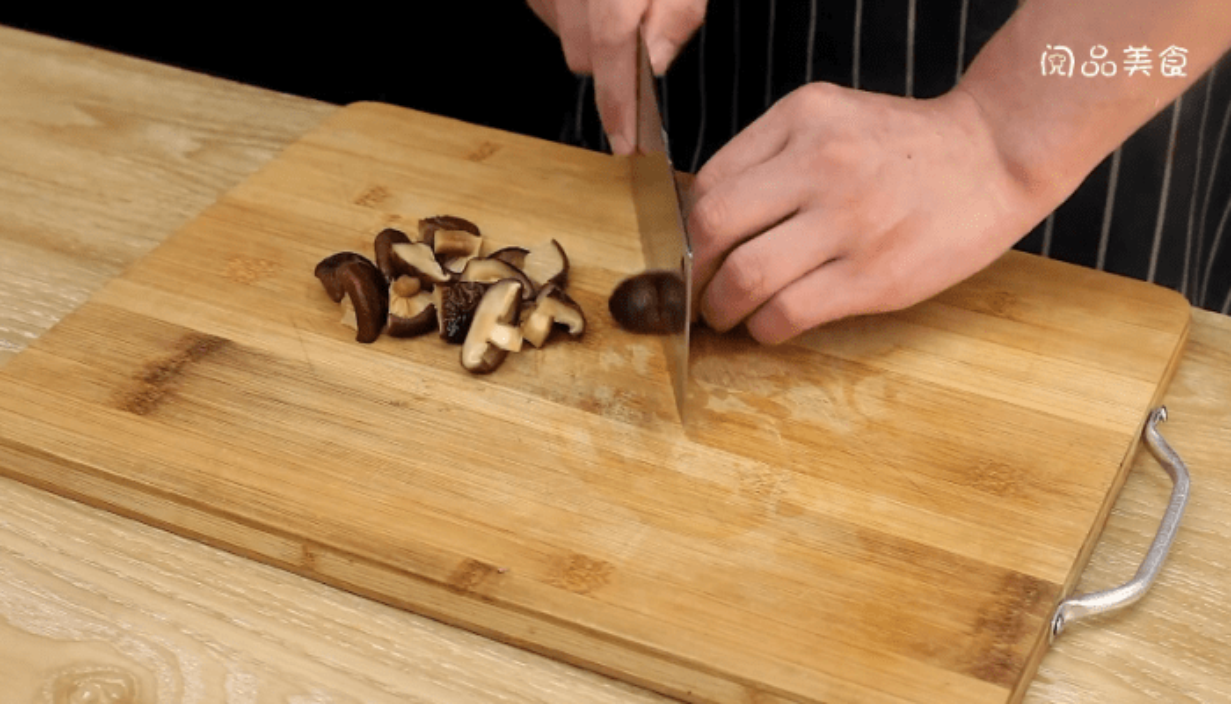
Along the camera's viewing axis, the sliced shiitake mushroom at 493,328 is 89.4 cm out.
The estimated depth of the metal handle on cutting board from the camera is 81.6 cm.
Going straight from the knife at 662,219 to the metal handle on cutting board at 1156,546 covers 25.3 cm.
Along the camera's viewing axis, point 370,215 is 100.0 cm out.
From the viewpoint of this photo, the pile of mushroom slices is 91.2 cm away.
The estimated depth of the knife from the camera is 92.7 cm.
